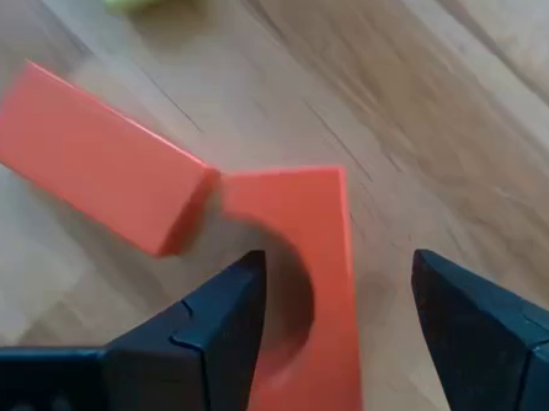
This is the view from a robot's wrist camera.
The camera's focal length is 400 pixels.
Quick check: the red rectangular block located at (90, 172) wider than 4 cm? (yes/no)
=> No.
What's the overall length of the red rectangular block located at (90, 172)? Round it. Reply in plain English.
=> My estimate is 6 cm.
What's the distance from my viewpoint to the red rectangular block located at (90, 172)? Round it. Reply in plain English.
=> About 11 cm from the camera.
